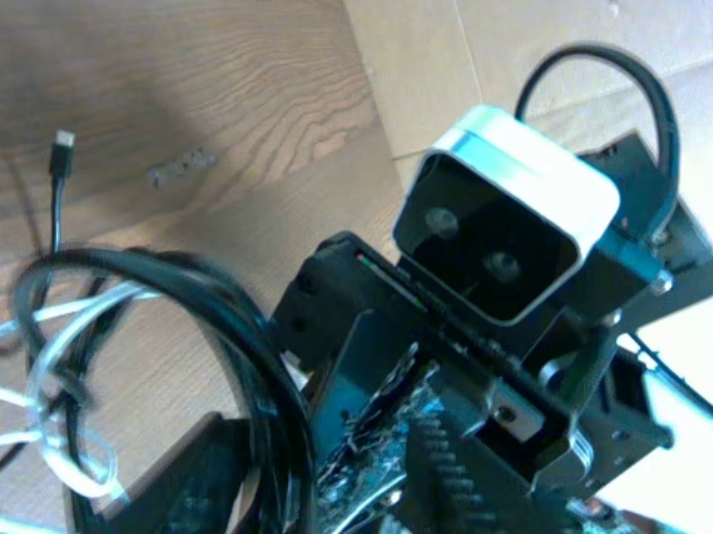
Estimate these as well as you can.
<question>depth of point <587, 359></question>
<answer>20.6cm</answer>
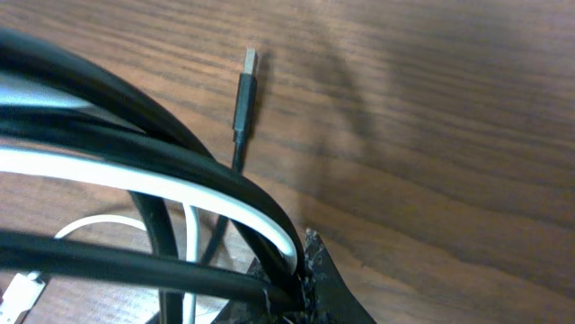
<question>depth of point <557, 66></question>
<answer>14.8cm</answer>
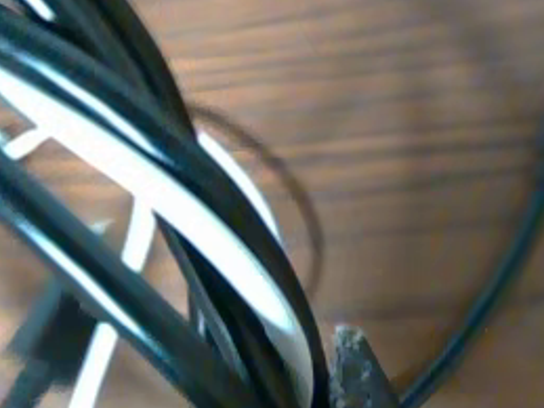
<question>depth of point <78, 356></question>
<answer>16.2cm</answer>
